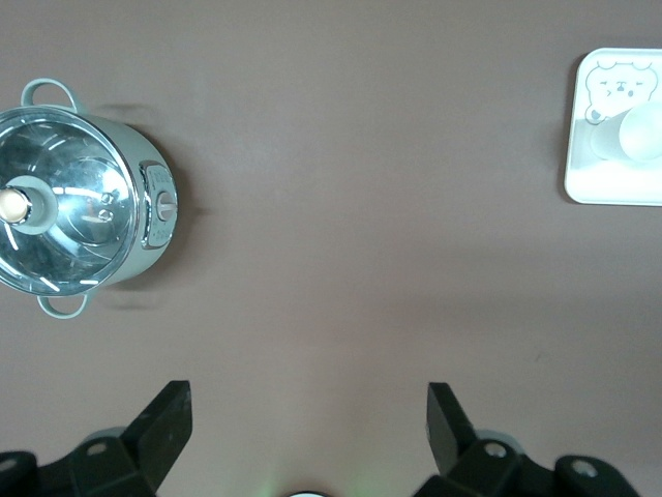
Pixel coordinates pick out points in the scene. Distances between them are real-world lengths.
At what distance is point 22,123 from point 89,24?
0.691 feet

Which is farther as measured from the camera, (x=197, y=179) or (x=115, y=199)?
(x=197, y=179)

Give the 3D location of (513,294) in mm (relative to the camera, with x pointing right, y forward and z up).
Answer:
(287, 640, -67)

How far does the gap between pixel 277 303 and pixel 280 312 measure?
0.015 m

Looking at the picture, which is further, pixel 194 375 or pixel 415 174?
pixel 194 375

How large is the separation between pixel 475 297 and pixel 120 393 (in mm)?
624

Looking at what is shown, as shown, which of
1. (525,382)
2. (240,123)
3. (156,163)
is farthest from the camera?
(525,382)

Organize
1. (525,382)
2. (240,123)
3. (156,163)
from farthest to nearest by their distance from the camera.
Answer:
(525,382)
(240,123)
(156,163)

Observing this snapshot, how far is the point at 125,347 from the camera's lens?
67.7cm

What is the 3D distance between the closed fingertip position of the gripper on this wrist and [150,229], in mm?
451

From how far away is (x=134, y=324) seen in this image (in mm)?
671

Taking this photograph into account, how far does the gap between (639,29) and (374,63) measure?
383 millimetres

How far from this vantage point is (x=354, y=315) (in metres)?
0.654

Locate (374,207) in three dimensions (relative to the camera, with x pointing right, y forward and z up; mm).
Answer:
(63, 628, 71)

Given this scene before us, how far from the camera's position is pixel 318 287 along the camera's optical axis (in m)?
0.650

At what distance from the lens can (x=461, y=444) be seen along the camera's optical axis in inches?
4.47

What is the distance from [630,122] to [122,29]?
74.0 cm

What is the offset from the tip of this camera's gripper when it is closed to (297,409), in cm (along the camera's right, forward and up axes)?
(-5.3, 51.8, -20.4)

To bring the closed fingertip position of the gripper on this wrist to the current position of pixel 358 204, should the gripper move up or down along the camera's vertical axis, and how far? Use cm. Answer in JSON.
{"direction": "up", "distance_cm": 13.8}

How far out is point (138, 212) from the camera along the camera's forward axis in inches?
20.04

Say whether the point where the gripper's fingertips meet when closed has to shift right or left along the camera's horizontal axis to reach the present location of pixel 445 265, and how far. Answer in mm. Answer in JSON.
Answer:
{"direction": "right", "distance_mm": 187}

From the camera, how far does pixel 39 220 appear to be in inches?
18.69

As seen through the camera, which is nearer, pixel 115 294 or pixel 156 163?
pixel 156 163

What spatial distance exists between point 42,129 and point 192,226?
0.753 feet

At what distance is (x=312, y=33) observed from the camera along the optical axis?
0.594 m

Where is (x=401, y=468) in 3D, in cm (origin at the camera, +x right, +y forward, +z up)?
(11.7, 69.1, -37.4)

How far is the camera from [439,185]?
619mm
